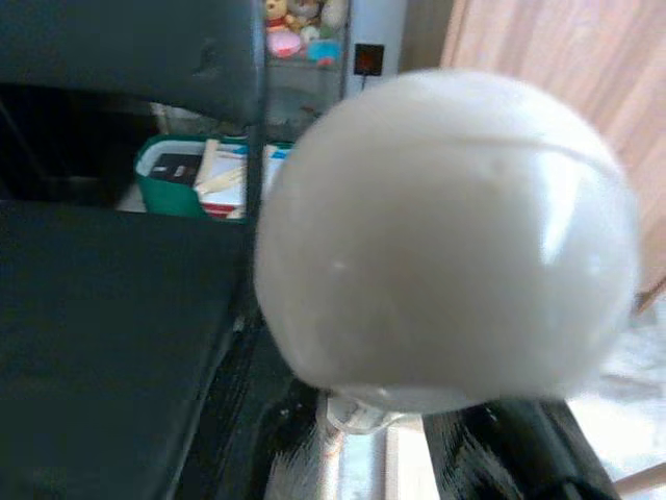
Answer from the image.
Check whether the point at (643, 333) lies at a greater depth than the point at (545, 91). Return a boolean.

True

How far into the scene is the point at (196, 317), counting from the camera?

About 17.9 inches

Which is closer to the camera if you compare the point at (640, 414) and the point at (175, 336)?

The point at (175, 336)

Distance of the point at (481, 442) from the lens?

About 2.6 inches

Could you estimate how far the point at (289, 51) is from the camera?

About 33.5 inches

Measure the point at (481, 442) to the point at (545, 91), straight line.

About 26.8 inches

